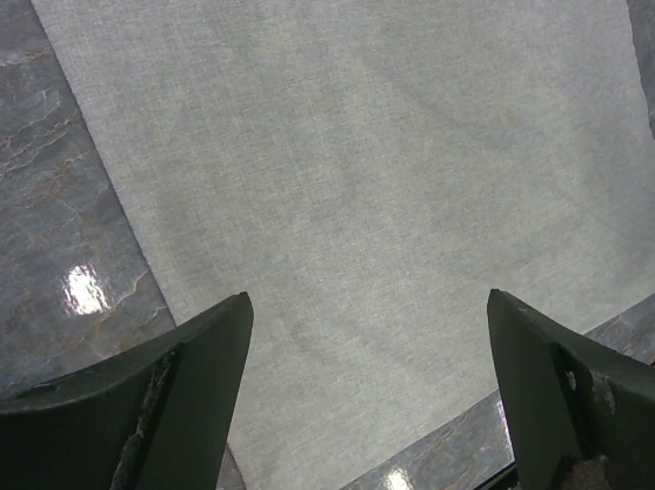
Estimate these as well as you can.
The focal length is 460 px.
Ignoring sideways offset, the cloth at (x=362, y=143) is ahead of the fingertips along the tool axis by 201 mm.
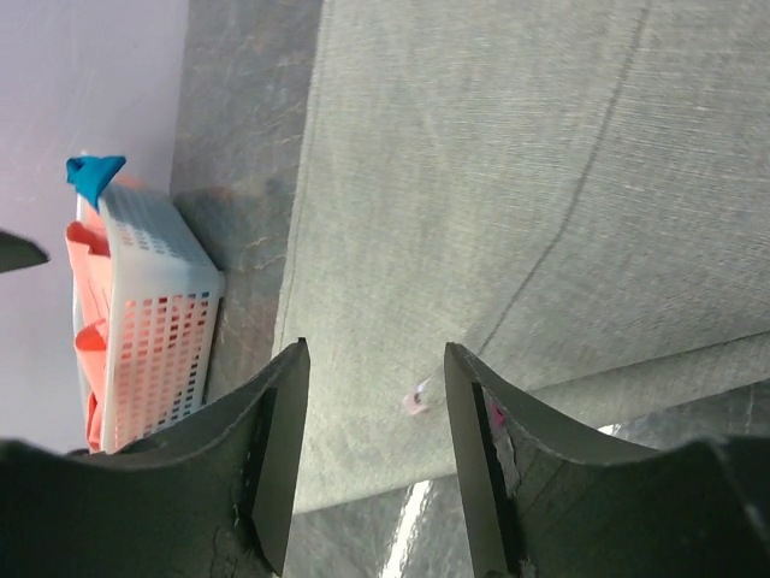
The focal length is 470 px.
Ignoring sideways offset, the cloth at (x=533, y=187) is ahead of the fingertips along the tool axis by 70 mm.
